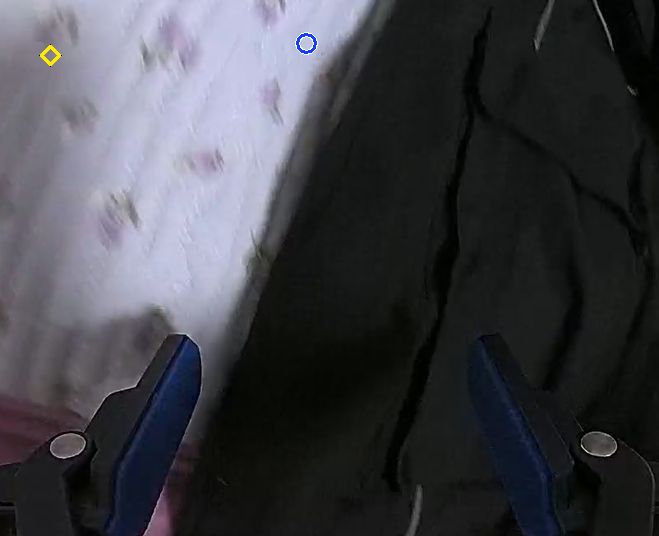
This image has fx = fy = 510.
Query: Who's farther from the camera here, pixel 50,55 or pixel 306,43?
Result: Pixel 306,43
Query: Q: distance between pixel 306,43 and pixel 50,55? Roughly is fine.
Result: About 9 cm
